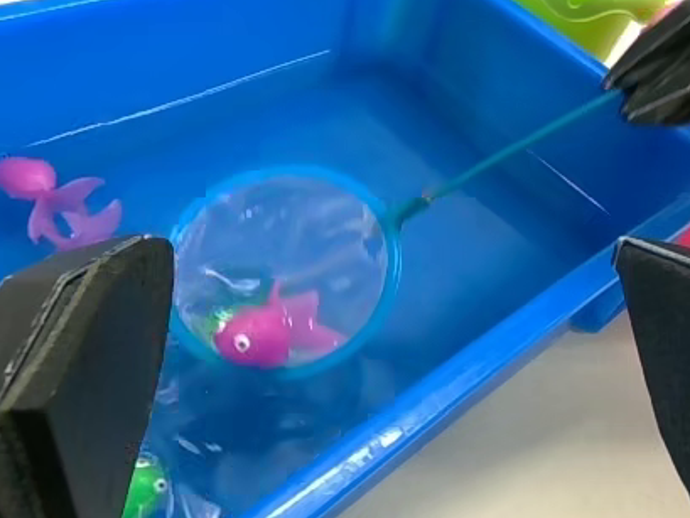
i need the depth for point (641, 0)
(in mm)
308 mm
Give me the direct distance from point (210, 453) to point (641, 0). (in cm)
27.5 cm
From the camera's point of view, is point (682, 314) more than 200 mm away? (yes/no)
no
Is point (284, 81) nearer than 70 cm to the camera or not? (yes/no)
yes
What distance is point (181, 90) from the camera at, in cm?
27.4 cm
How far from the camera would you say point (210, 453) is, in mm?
199 mm
